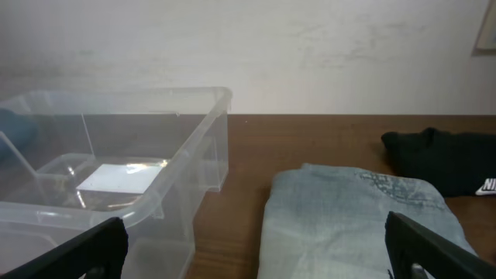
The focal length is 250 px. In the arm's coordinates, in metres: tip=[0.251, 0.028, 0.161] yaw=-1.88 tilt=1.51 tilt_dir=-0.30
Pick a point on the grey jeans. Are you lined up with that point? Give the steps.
Grey jeans: pixel (331, 202)
Spot straight below the gripper: below the picture
Error right in the picture ≈ 0.084 m
Error up in the picture ≈ 0.141 m
Picture right, in the arm's axes = (cos(yaw), sin(yaw)) = (cos(-1.88), sin(-1.88)) = (-0.304, -0.953)
Picture up, in the arm's axes = (-sin(yaw), cos(yaw)) = (0.953, -0.304)
Move = error right · picture right + error up · picture up = 0.084 · (-0.304, -0.953) + 0.141 · (0.953, -0.304) = (0.109, -0.123) m
Goal = tip + move = (0.251, 0.028) + (0.109, -0.123) = (0.360, -0.095) m
Distance to move = √(0.109² + (-0.123)²) = 0.164 m
Lined up (within 0.02 m)? 0.164 ≥ 0.02, so no
